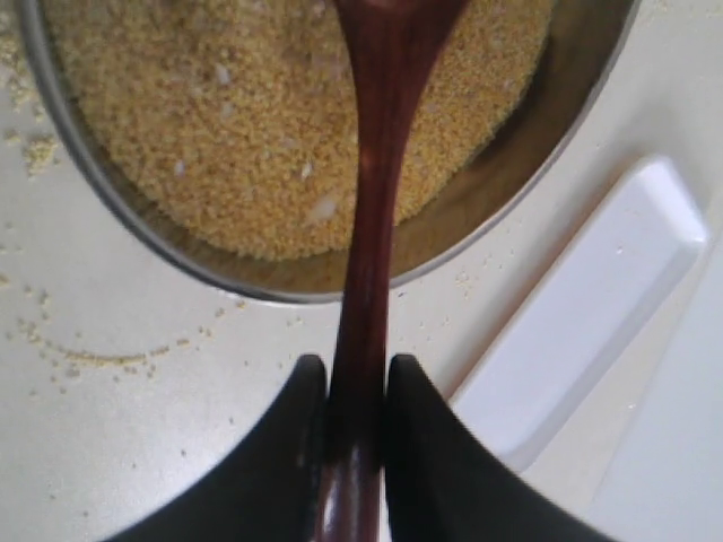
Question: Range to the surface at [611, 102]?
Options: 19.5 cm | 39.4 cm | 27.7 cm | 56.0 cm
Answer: 27.7 cm

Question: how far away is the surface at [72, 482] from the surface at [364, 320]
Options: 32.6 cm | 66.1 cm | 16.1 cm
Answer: 16.1 cm

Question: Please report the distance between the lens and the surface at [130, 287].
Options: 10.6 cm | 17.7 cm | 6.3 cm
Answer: 17.7 cm

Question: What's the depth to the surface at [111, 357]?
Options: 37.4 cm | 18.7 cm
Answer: 18.7 cm

